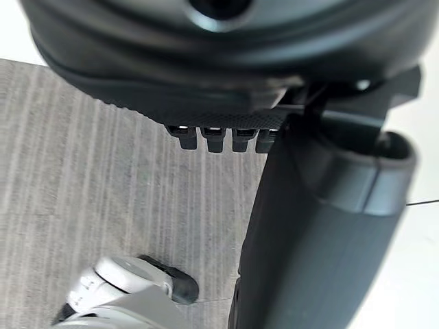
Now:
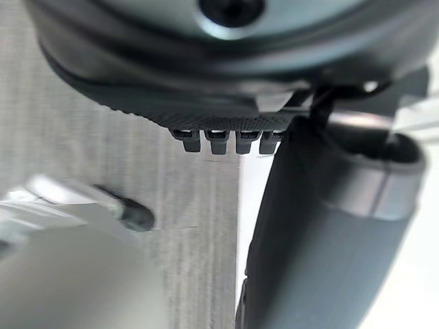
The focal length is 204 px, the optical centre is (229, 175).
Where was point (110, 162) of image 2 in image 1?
[158, 232]
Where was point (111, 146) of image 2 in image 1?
[159, 216]
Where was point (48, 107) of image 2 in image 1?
[108, 186]
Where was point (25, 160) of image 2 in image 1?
[85, 236]
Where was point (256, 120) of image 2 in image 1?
on the gripper
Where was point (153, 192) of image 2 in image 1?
[196, 259]
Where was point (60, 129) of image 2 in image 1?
[117, 205]
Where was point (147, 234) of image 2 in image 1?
[192, 307]
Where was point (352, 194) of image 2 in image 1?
moved
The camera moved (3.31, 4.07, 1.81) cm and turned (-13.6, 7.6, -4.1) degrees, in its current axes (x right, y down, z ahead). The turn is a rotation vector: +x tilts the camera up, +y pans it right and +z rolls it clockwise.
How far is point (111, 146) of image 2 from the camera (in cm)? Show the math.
Same point in image 1: (159, 216)
Lens distortion: small
Without the rotation = (159, 216) rotated by (13.6, -7.6, 4.1) degrees = (127, 162)
Disparity in x = 127 - 111 = 16 px
Pixels from centre = 127 - 229 = -102 px
Depth = (focal length × move right - pixels from centre × move ahead) / disparity = (204 × 3.31 - (-102) × 1.81) / 16 = (675.24 - (-184.62)) / 16 = 859.86 / 16 = 53.7 cm
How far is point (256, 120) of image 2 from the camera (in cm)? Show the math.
Same point in image 1: it moves with the camera, so can't triangulate
Depth by eye ≈ 7.2 cm
